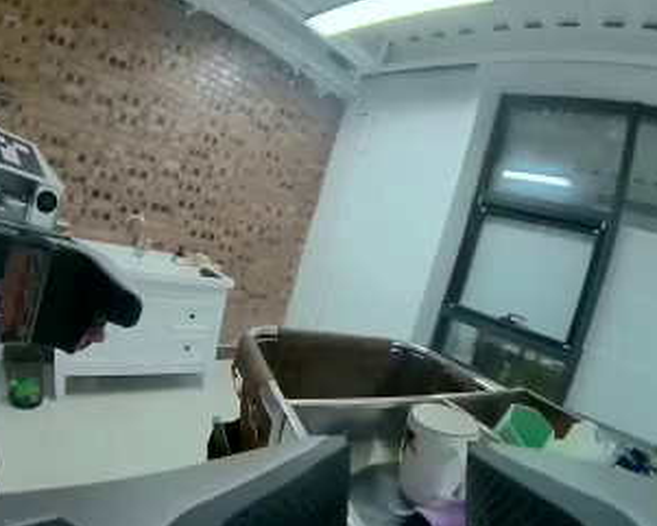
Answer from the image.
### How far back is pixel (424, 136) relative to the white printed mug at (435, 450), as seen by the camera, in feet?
6.7

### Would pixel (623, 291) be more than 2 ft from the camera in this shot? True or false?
true

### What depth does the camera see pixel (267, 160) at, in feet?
9.1

